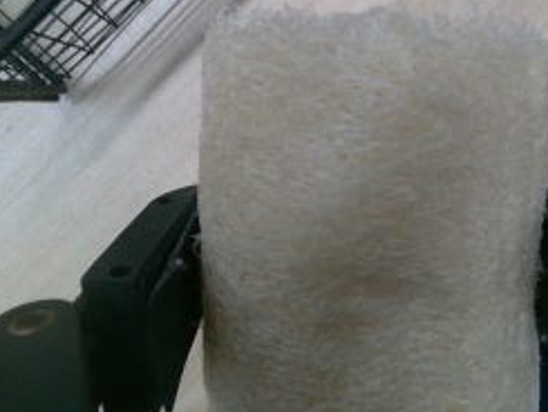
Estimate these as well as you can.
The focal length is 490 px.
From where the picture was taken, the spot at column 144, row 330 is about 6.9 centimetres away.
The spot at column 3, row 157 is farther from the camera than the spot at column 115, row 263 by 12.6 centimetres.
From the lens, the spot at column 287, row 23 is about 6.6 centimetres away.
Relative to the camera, the spot at column 70, row 227 sits at a depth of 20.8 centimetres.
From the viewpoint of this photo, the spot at column 133, row 3 is 19.1 centimetres away.
From the spot at column 287, row 23 to the spot at column 115, row 263 it is 4.2 centimetres.
The estimated depth of the spot at column 410, row 104 from the camera is 6.5 centimetres.
Straight-line distance, the spot at column 144, row 330 to the spot at column 410, row 104: 4.8 centimetres.
